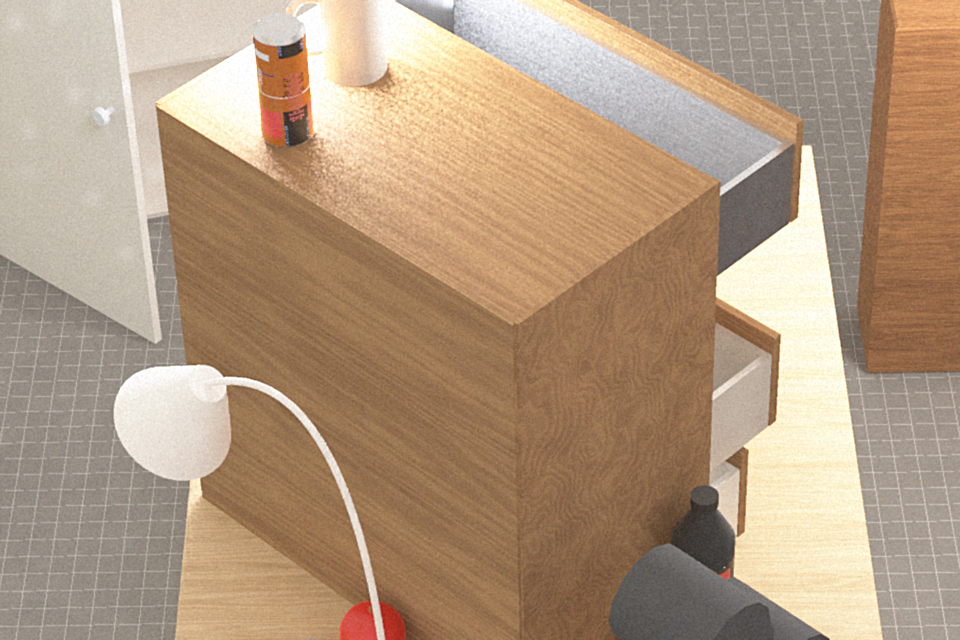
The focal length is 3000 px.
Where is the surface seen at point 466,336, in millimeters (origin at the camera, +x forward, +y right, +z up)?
(2871, -13, -16)

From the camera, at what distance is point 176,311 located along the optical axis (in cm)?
466.9

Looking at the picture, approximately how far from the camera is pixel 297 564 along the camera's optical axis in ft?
11.020

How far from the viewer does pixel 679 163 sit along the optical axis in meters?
2.981

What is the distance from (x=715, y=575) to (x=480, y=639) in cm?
34.5

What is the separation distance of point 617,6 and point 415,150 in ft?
7.552

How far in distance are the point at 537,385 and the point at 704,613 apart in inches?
10.62

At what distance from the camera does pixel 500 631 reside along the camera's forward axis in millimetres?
3108

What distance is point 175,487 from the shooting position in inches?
172.18

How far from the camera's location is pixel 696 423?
10.332ft

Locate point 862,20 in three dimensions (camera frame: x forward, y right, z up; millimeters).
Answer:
(5208, 665, 521)

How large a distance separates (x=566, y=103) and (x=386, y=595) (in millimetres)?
584

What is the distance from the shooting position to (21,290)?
4.716 meters

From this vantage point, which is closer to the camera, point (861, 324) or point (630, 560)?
point (630, 560)

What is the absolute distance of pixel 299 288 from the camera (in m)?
3.051

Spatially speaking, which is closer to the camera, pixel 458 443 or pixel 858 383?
pixel 458 443

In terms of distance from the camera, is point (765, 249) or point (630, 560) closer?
point (630, 560)
